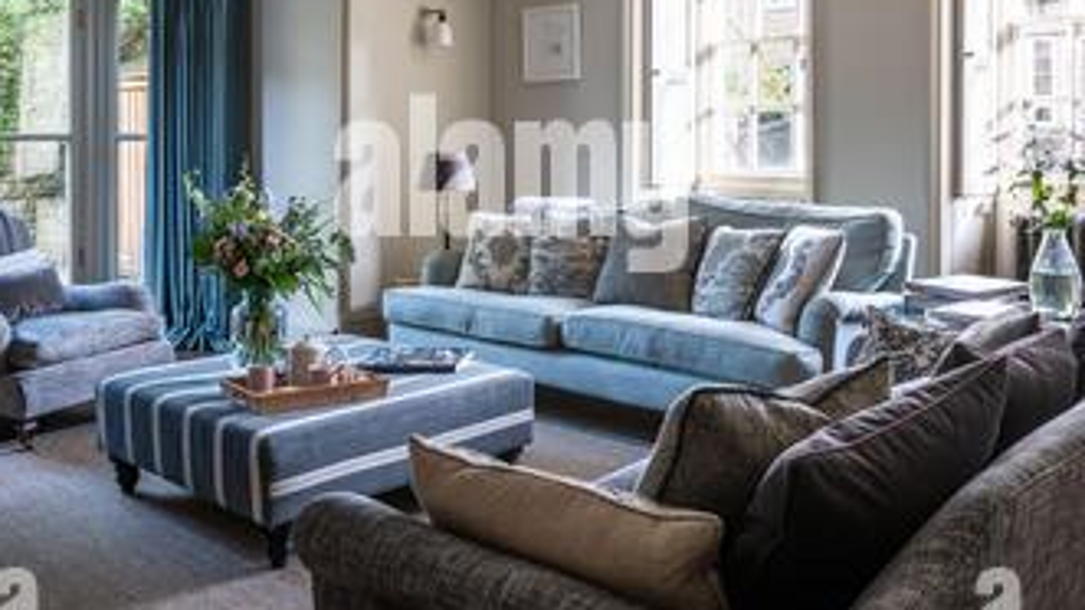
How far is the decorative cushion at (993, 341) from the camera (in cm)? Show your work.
Edges: (934, 367), (1041, 318)
Physical size ≈ 26.7 cm
Size in pixels = √((1041 - 934)² + (367 - 318)²) = 118 px
Focal length ≈ 1060 px
Distance = focal length · physical size / size in pixels = 1060 · 26.7 / 118 = 239.8 cm
